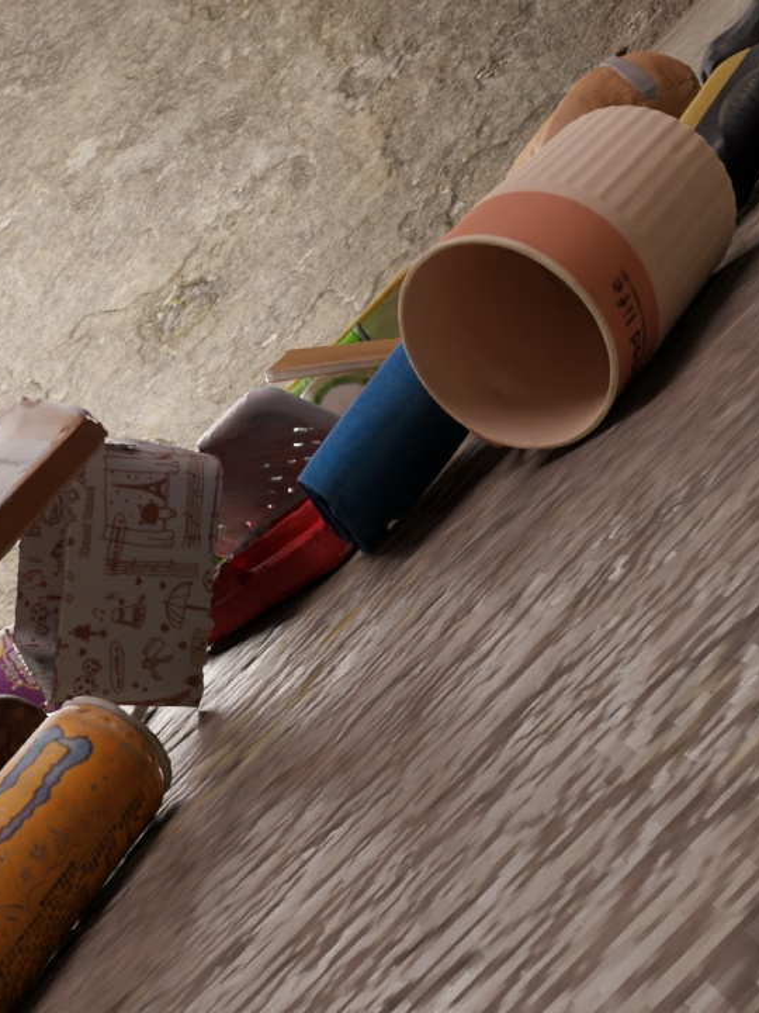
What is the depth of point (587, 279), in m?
0.430
